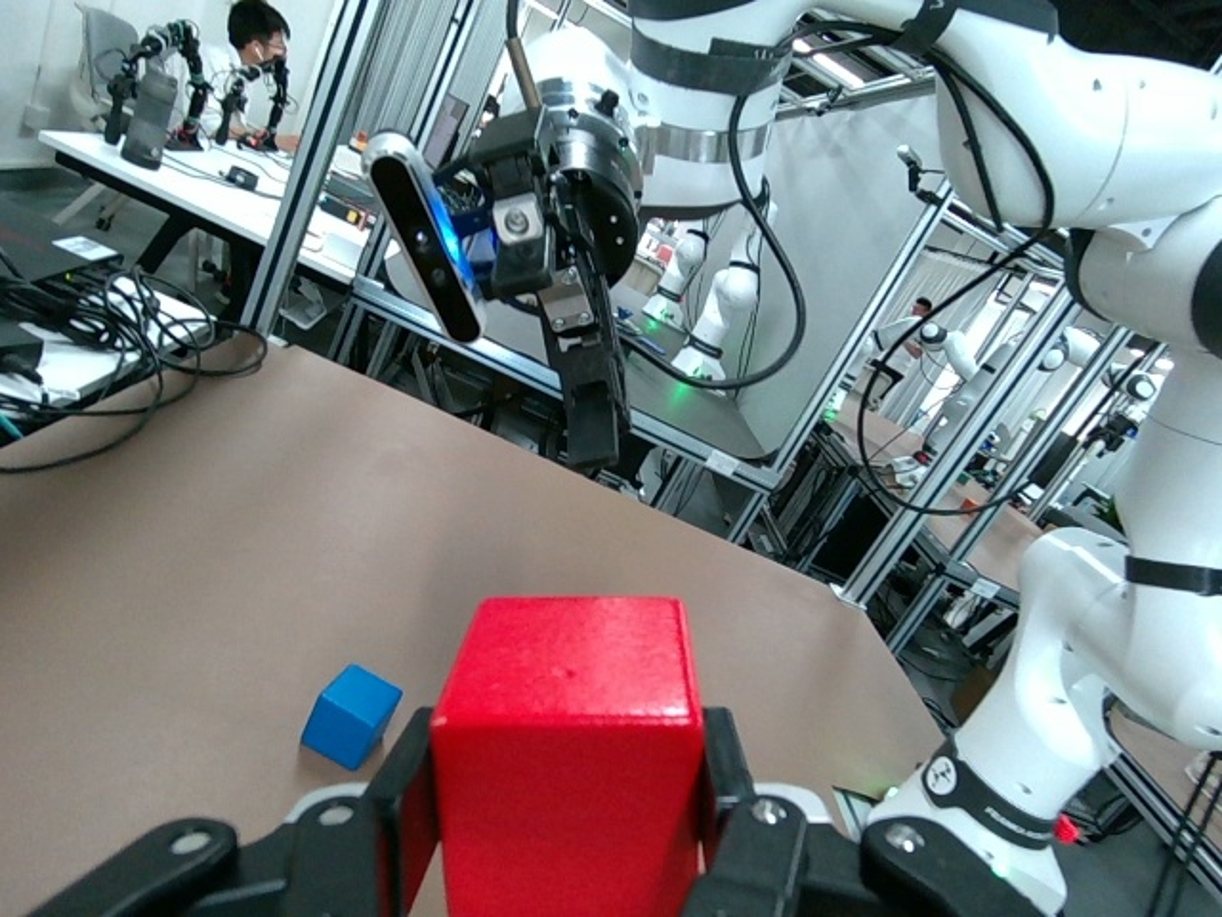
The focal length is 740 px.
**Along the horizontal axis of the image, is the blue block at [354, 707] left or right of the red block at [566, 717]?**
Left.

**With respect to the blue block at [354, 707], where is the red block at [566, 717] in depth from the camera: farther or closer?**
Closer.

**In this gripper camera view, is the blue block at [354, 707] too wide to fit between fingers that open to 4 cm?**
Yep.

